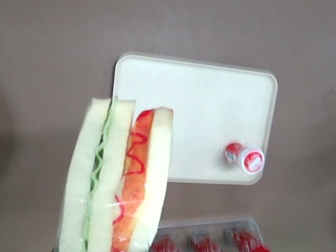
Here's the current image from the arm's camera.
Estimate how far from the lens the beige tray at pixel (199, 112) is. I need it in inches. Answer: About 25.9 inches.
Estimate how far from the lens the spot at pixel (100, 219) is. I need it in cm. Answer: About 12.3 centimeters.
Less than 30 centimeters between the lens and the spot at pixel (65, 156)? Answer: No.
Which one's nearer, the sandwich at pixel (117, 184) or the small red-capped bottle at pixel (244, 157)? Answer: The sandwich.
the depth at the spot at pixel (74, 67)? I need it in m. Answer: About 0.570 meters.
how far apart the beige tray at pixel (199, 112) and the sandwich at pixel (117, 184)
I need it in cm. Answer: About 53.7 centimeters.
